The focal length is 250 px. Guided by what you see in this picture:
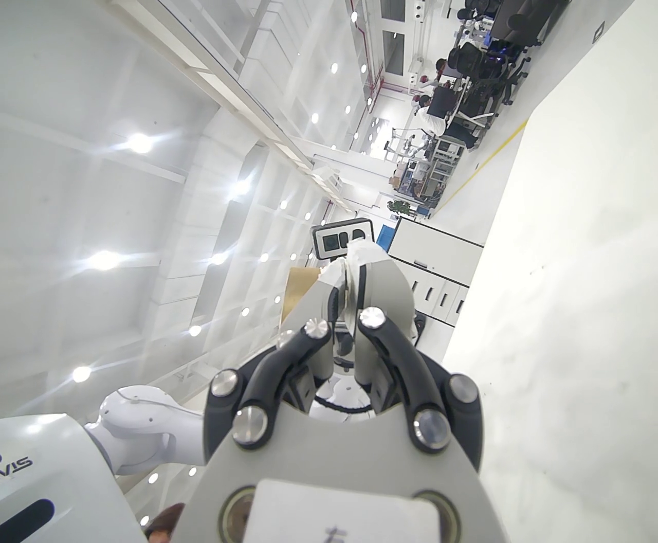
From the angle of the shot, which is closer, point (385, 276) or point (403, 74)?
point (385, 276)

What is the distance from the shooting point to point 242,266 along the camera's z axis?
483.6 centimetres

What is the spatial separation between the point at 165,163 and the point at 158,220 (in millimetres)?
711

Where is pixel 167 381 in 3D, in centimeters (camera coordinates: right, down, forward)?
(-277.8, 204.1, 407.0)

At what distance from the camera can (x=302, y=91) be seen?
4418 mm

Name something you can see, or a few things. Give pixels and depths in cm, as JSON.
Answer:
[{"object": "high ceiling", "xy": [103, 76], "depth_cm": 202.2}]

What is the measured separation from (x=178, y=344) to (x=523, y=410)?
4.87m

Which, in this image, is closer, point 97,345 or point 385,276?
point 385,276

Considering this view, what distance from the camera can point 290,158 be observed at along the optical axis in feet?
15.44

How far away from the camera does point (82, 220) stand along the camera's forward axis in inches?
93.01

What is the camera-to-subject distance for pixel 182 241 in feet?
11.19

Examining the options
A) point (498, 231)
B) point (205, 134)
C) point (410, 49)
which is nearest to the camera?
point (498, 231)

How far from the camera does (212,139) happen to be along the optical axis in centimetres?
319.4

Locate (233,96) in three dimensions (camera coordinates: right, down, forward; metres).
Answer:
(-1.126, -1.959, 2.801)

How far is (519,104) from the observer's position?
9.974 feet

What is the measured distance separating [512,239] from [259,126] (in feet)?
12.72

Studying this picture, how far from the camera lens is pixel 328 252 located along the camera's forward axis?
0.26m

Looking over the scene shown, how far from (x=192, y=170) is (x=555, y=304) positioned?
378.1cm
